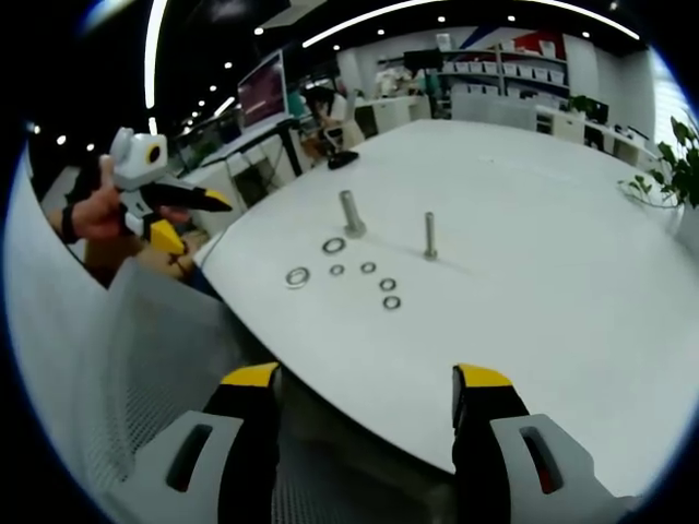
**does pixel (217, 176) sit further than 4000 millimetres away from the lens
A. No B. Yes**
A

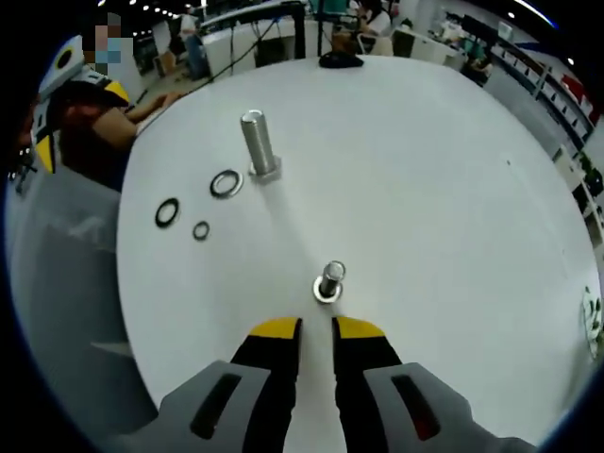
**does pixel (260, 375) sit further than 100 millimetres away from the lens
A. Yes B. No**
B

